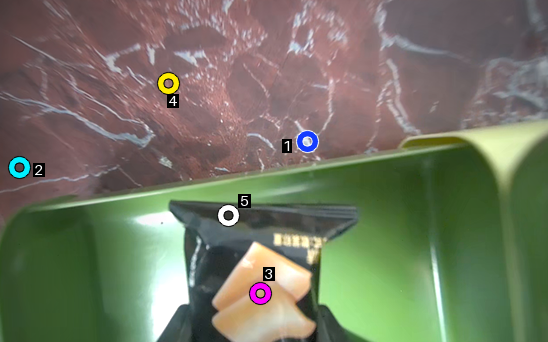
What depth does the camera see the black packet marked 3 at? 79 mm
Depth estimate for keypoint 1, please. 177 mm
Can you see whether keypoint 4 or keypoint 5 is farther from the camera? keypoint 4
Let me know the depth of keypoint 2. 152 mm
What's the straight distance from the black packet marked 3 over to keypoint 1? 111 mm
